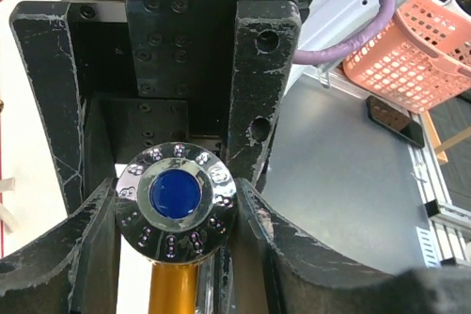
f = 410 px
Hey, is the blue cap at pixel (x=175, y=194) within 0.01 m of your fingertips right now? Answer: No.
